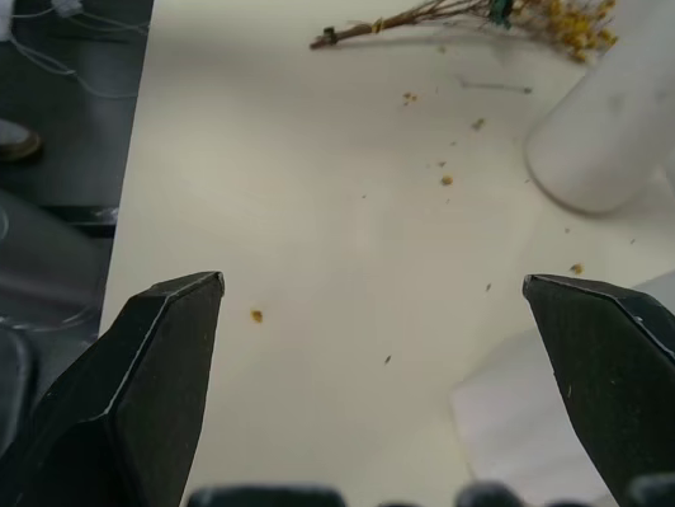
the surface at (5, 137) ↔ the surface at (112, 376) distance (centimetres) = 122.6
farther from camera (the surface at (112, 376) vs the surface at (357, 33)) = surface at (357, 33)
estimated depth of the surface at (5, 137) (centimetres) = 104.8
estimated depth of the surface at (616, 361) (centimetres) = 7.6
